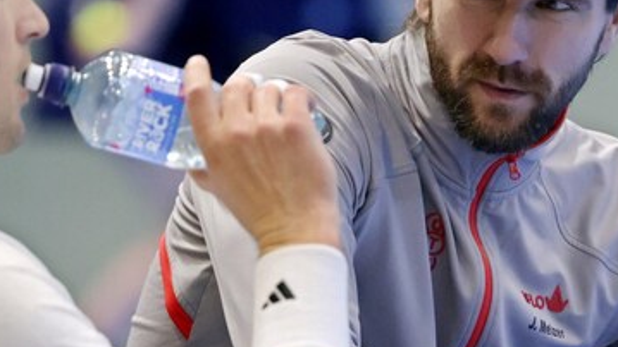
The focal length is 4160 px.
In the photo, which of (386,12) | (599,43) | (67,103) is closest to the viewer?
(67,103)

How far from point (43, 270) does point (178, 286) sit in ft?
5.63

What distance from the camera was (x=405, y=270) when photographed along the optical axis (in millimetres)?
6246

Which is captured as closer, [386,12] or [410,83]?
[410,83]

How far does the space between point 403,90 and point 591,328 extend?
482 millimetres

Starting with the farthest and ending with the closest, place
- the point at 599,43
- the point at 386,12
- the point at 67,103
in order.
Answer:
the point at 386,12 → the point at 599,43 → the point at 67,103

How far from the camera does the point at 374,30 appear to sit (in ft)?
42.2

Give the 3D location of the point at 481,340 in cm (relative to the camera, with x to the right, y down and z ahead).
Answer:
(27, 26, 645)

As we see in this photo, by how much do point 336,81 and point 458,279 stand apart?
36 cm

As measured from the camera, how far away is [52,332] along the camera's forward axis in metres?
4.51

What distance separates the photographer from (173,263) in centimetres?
646

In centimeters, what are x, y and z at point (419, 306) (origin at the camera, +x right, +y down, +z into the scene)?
(17, 20, 629)

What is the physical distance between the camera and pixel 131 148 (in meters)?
5.68

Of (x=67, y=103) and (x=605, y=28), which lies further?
(x=605, y=28)

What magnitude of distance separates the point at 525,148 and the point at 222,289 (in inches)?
30.0

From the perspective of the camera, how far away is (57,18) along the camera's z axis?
12.9m

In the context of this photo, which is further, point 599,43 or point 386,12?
point 386,12

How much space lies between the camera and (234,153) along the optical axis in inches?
192

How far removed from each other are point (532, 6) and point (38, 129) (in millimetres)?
6703

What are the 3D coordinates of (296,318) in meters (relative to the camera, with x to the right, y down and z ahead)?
(-0.01, 0.16, 4.69)

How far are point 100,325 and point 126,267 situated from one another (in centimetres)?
20

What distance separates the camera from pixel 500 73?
6301 mm

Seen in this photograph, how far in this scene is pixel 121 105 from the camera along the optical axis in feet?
19.2
